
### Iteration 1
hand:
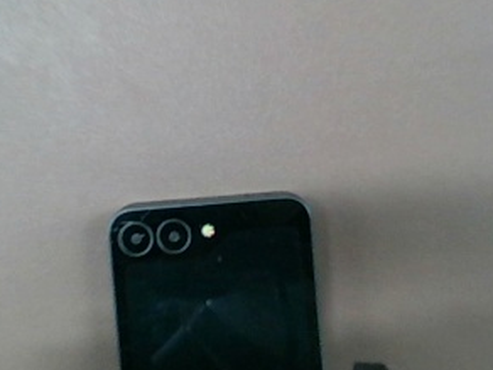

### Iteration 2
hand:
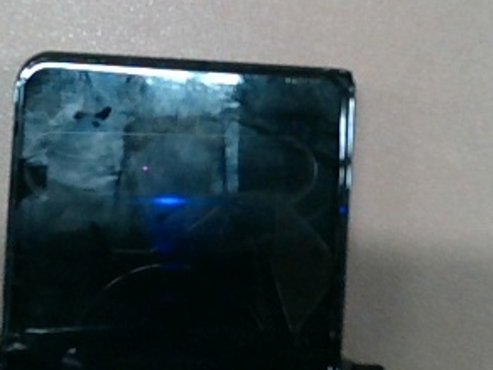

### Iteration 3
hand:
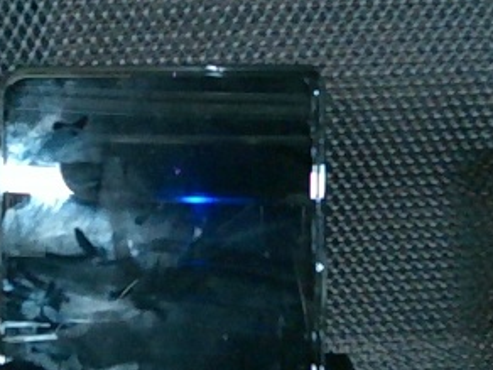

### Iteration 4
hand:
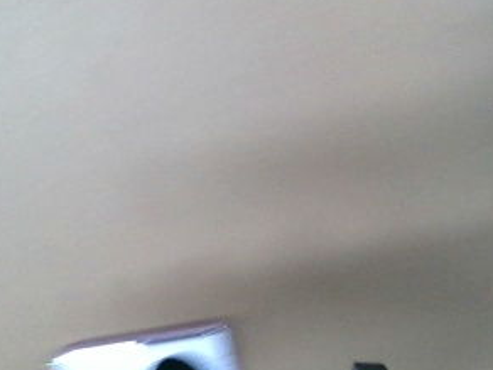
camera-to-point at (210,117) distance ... 11.4 inches
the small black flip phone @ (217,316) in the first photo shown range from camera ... 9.2 inches
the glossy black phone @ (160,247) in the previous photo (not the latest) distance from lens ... 5.8 inches
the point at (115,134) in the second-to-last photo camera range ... 5.8 inches
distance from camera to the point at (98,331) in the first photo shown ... 9.6 inches
